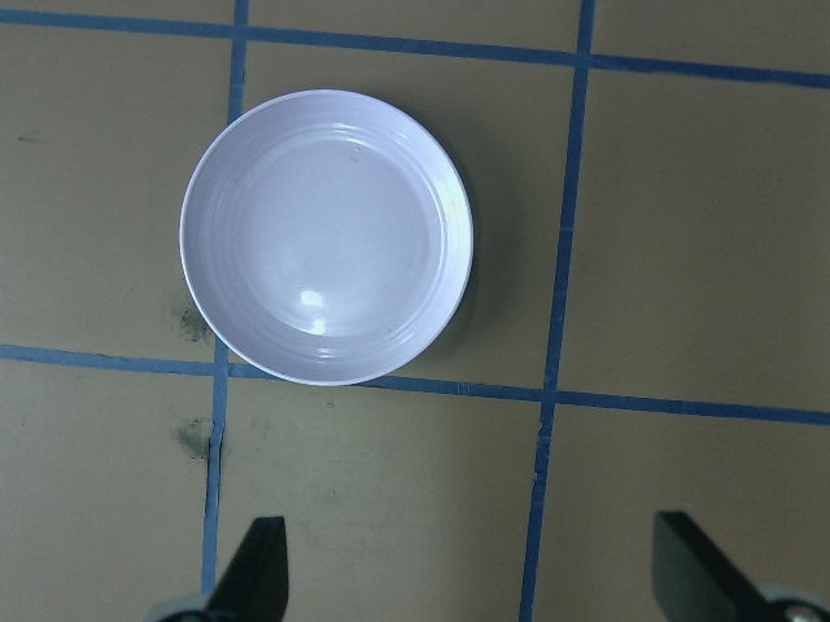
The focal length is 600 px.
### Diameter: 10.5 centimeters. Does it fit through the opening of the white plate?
yes

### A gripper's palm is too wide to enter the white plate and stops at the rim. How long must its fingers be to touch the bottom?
2.2 centimeters

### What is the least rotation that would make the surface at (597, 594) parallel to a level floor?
0 degrees

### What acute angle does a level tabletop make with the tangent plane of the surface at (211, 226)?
31 degrees

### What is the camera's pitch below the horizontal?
86 degrees

